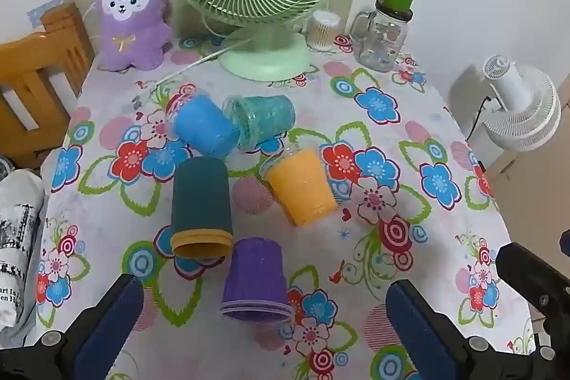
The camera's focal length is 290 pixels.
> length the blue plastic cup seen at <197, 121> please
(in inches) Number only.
3.7
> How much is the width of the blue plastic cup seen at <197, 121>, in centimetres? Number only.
5.9
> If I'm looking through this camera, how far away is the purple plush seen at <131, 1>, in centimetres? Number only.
37.8
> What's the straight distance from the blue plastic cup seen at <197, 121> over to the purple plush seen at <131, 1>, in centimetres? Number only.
27.2
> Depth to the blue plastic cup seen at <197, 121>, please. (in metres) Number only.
0.353
